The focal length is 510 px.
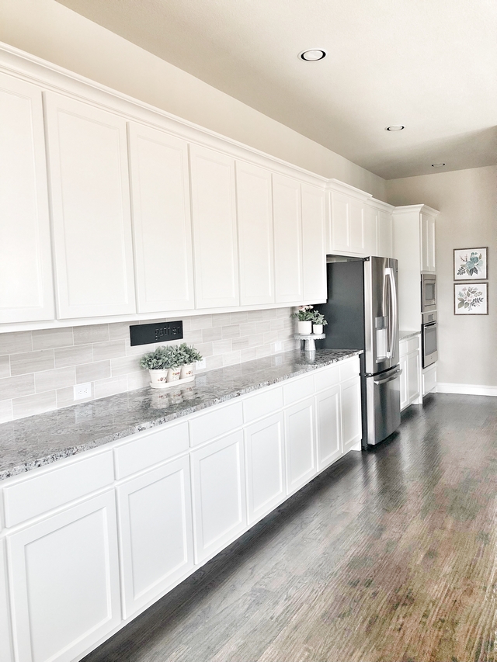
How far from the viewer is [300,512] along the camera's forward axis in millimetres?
3322

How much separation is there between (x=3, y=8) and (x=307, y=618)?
3043 millimetres

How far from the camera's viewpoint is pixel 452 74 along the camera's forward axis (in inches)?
141

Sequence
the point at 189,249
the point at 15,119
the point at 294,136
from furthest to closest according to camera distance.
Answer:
1. the point at 294,136
2. the point at 189,249
3. the point at 15,119

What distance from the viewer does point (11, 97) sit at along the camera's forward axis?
195 centimetres

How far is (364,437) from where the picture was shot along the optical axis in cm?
458

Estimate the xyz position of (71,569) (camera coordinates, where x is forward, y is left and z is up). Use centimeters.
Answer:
(187, 65, -88)

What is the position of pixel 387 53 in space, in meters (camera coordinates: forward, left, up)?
(3.22, -0.88, 1.75)

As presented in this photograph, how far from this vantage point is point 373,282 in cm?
448

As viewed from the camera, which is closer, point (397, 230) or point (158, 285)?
point (158, 285)

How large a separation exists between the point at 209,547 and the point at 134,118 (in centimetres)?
218

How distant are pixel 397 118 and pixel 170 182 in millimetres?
2634

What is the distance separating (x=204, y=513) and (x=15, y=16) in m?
2.52

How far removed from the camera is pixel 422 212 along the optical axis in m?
6.30

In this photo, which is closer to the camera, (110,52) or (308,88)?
(110,52)

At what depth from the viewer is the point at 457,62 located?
11.1 feet

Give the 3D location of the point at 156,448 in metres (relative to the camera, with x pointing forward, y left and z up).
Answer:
(2.25, 0.41, -0.52)

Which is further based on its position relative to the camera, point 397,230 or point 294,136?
point 397,230

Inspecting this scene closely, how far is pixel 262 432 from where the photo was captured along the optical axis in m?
3.05

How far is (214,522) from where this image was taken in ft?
8.66

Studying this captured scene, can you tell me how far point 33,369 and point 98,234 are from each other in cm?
70

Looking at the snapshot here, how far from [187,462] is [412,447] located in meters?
2.83

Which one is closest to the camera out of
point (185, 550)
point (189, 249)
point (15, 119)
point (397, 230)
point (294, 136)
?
point (15, 119)
